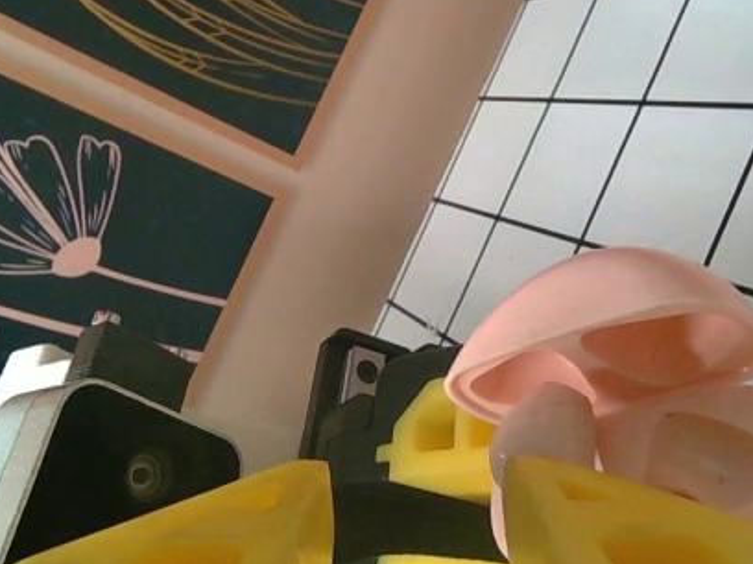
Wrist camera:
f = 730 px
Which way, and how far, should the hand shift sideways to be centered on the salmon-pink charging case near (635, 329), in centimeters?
From here, 3 cm right.

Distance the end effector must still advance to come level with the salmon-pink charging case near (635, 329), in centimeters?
2 cm forward.

